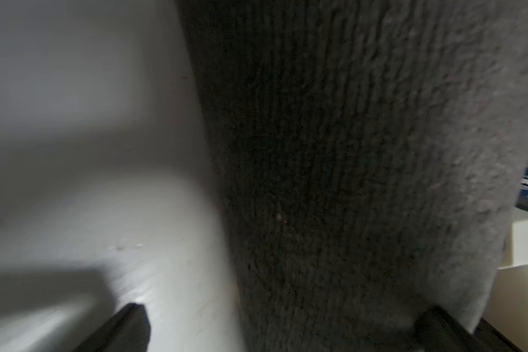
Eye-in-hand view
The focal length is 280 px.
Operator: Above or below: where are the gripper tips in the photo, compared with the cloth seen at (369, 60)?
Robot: below
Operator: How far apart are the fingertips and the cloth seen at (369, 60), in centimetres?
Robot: 8.0 centimetres
